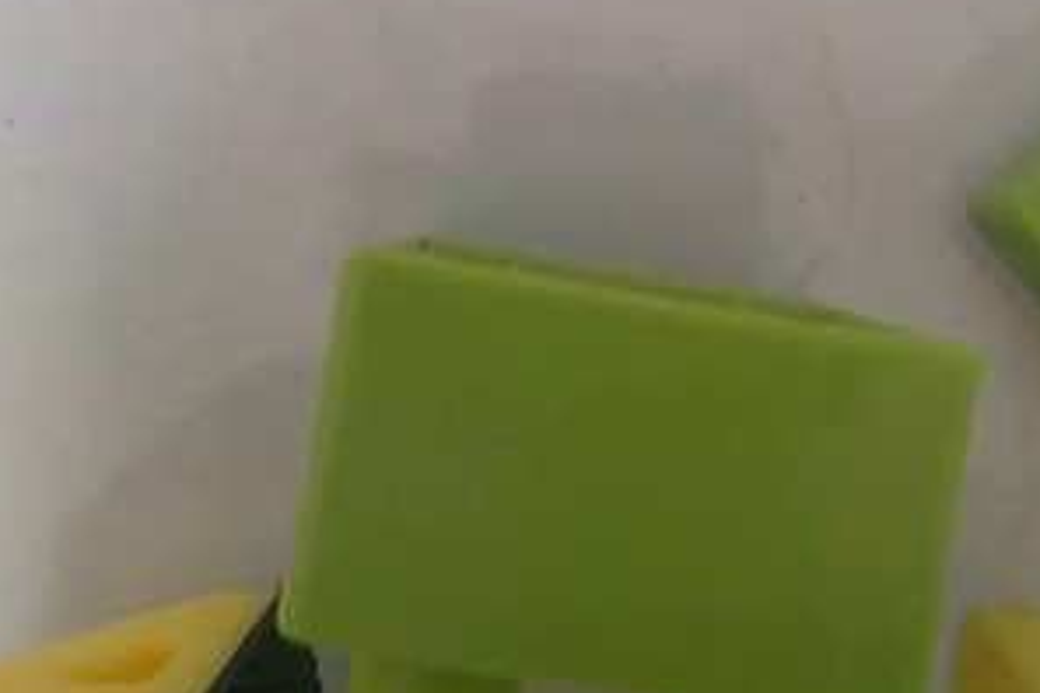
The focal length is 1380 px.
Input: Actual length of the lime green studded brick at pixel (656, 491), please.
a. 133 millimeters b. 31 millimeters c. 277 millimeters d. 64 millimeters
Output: b
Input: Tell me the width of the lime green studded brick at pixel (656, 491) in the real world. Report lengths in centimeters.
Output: 2.0 centimeters
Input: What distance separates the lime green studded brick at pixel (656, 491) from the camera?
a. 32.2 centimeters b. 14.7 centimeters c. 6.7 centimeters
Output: c
